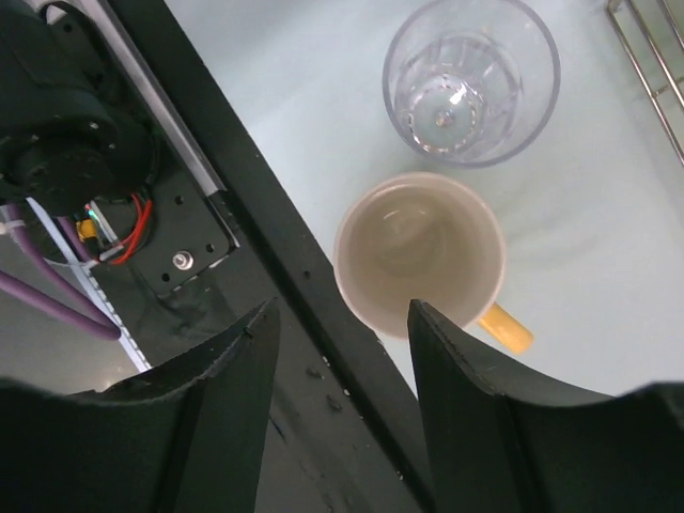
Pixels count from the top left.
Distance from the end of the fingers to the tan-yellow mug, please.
15.6 cm
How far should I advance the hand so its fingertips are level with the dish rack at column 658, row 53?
18.5 cm
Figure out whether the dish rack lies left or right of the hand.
right
